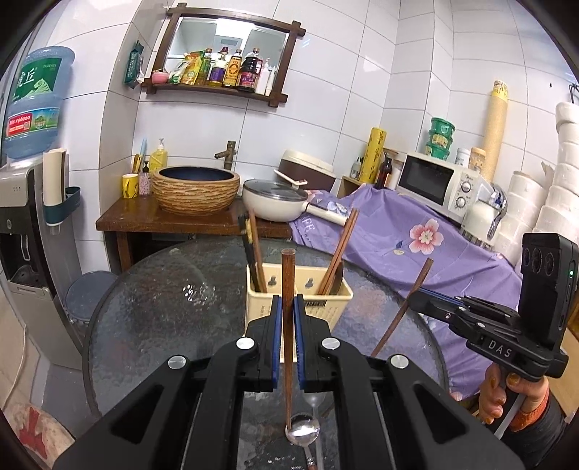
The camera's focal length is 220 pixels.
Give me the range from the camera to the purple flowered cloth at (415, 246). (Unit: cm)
83.1

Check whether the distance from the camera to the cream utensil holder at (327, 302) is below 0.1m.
no

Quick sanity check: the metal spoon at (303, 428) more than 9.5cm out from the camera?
yes

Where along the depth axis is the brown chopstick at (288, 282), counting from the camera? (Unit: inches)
4.7

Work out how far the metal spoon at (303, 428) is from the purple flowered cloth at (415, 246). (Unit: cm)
83.7

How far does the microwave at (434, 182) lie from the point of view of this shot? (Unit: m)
0.866

